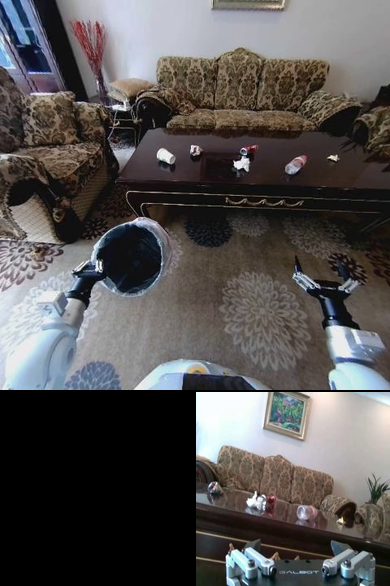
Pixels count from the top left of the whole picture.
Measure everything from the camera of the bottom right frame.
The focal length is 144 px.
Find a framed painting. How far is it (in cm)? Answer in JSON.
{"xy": [285, 412], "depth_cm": 274.1}
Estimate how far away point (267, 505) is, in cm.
92.1
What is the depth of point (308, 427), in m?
2.819
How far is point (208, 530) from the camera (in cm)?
66.3
